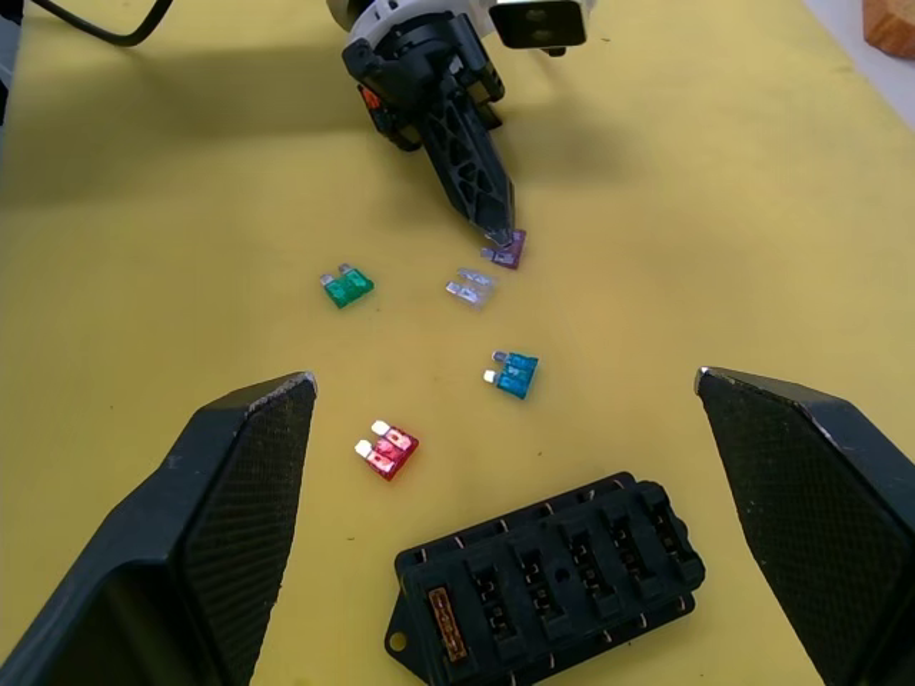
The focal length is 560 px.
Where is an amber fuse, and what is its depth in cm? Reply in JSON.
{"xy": [446, 625], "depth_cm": 16.4}
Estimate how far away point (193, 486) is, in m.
0.06
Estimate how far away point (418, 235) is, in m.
0.26
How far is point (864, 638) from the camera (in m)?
0.06
